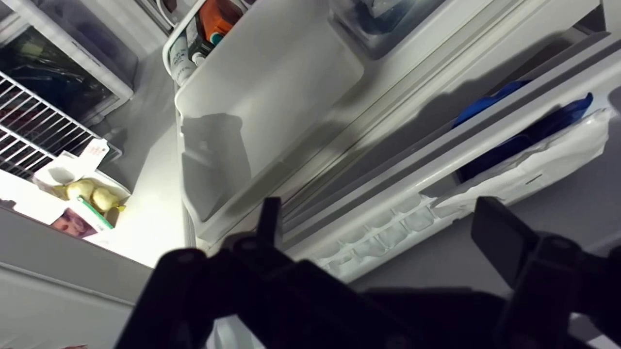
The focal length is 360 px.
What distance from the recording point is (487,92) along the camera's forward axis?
0.488m

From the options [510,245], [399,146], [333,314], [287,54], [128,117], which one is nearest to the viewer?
[333,314]

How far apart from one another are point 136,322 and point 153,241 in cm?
74.3

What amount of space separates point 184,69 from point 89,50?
0.504 metres

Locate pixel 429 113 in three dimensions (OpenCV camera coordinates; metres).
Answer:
(0.156, -0.083, 0.476)

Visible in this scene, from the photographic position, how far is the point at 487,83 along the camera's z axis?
47.0cm

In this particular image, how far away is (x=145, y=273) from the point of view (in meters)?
0.547

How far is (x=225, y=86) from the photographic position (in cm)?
75.2

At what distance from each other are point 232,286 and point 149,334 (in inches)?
1.43

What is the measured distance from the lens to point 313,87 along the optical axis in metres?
0.678

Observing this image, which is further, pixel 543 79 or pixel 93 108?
pixel 93 108

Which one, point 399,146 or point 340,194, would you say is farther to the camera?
point 399,146

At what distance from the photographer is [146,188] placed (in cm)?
86.4

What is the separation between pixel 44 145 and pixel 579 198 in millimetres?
1088

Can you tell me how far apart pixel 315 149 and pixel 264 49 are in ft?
1.016

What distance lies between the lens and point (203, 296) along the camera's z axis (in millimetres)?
107

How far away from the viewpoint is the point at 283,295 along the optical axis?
9.0 cm

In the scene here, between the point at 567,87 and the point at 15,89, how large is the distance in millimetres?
1014

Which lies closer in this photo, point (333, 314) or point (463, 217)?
point (333, 314)

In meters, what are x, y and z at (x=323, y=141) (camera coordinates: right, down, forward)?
(0.016, -0.049, 0.524)

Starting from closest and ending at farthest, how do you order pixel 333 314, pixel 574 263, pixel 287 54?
pixel 333 314
pixel 574 263
pixel 287 54

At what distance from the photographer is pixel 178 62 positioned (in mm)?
830

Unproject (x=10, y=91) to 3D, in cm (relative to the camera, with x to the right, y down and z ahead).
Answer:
(-67.0, -18.5, 78.9)
